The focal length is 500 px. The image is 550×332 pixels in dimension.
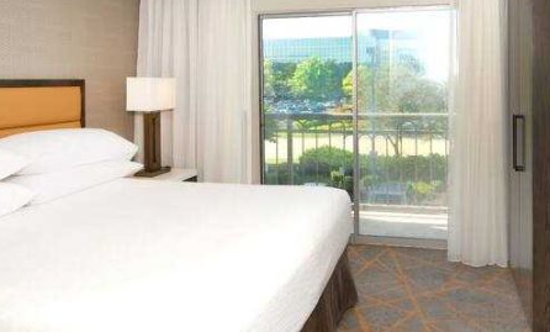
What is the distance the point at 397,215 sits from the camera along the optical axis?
192 inches

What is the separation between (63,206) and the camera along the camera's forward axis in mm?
2832

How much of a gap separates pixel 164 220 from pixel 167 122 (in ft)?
7.82

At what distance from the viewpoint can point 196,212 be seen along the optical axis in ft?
8.53

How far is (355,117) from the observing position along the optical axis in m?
4.24

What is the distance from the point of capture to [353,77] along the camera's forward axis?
13.8 feet

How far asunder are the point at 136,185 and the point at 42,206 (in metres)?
0.66

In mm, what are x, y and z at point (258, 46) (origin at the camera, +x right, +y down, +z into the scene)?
(-139, -1077, 4466)

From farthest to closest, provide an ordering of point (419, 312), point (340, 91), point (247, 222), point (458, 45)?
point (340, 91) → point (458, 45) → point (419, 312) → point (247, 222)

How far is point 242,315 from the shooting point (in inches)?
58.9

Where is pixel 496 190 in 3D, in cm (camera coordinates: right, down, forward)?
(175, 20, 376)

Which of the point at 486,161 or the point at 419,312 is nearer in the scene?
the point at 419,312

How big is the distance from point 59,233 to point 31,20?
1.95m

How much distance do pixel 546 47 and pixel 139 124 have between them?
137 inches

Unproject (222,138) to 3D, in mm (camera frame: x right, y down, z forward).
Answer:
(-452, -246, 4513)

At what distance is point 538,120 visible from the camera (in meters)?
2.41

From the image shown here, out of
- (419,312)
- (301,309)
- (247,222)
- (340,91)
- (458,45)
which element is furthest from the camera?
(340,91)

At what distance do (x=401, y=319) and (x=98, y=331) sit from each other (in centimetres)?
200

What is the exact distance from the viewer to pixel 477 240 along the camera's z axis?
3795 mm

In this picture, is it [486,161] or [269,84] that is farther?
[269,84]

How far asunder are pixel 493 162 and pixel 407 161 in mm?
1049

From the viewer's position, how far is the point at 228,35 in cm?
439

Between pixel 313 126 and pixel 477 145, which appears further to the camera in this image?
pixel 313 126
